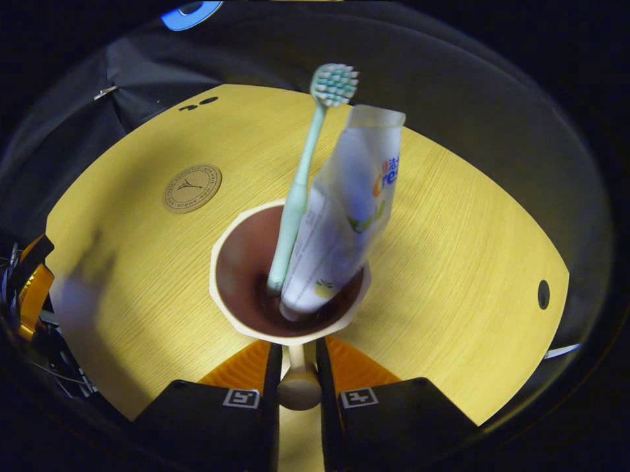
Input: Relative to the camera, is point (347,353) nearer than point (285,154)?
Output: Yes.
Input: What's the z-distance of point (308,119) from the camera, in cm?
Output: 30.7 centimeters.
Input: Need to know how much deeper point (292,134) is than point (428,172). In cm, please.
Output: 4.3 centimeters.
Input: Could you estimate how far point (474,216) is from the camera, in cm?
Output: 21.3 centimeters.
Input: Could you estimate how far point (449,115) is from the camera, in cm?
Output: 21.2 centimeters.
